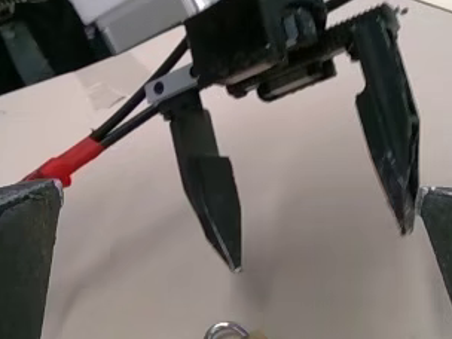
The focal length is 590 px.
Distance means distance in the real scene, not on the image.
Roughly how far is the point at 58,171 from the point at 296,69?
0.406 feet

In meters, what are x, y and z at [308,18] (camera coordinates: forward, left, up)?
(0.202, -0.028, 0.052)

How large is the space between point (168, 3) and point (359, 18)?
7.6 cm

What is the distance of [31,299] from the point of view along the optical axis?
0.266 ft

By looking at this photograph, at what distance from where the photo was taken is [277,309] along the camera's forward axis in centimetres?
24.5

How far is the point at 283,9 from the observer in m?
0.199

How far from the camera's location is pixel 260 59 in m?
0.203

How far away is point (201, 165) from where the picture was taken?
0.234 m

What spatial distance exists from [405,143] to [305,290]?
84 millimetres

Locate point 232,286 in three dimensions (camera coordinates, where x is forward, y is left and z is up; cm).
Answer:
(26.2, -0.3, -5.2)

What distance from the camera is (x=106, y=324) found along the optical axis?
0.860 ft

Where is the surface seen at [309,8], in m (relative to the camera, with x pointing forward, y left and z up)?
(0.207, -0.029, 0.057)

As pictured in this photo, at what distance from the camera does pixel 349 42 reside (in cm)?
21.0

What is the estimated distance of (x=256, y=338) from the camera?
8.97 inches

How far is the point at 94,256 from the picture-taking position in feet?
1.007
